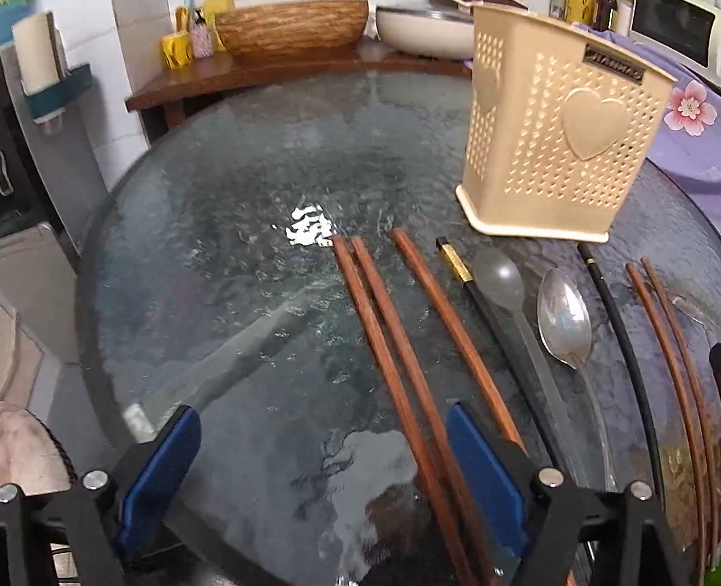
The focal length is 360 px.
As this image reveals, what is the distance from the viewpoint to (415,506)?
0.126 meters

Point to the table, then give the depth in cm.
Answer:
(240,277), 20.9 cm

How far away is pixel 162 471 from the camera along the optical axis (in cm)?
7.4

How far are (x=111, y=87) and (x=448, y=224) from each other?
0.869 metres

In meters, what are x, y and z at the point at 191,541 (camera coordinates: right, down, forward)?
(-0.067, 0.102, 0.106)

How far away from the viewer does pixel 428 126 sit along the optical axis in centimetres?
38.5

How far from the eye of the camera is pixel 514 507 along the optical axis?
6.5 cm

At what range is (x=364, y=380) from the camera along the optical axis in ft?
0.545

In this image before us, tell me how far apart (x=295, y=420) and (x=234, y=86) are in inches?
29.13

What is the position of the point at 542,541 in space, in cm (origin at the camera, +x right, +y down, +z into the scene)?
(3.7, 4.7, 5.0)

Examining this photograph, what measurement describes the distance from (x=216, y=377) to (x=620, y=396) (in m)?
0.225

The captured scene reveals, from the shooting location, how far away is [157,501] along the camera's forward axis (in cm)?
6.9

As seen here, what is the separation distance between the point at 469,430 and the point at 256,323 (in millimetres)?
130

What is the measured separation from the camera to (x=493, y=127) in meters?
0.187

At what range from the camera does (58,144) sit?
1.725 ft

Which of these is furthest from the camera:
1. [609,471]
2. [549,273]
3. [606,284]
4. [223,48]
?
[223,48]

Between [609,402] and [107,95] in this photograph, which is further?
[107,95]

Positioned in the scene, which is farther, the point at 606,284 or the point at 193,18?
the point at 193,18

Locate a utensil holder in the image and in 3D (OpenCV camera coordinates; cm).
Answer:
(557,139), at (12.7, -9.7, 18.4)

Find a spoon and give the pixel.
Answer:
[566, 318]
